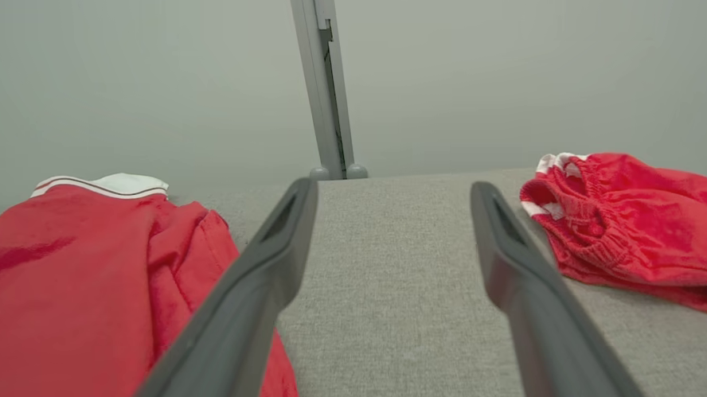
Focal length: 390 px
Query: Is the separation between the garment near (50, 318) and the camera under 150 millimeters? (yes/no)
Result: No.
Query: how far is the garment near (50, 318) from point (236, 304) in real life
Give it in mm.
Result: roughly 280 millimeters
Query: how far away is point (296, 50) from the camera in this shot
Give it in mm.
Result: About 641 millimeters.
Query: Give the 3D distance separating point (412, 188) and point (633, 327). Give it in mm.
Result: Roughly 230 millimeters.
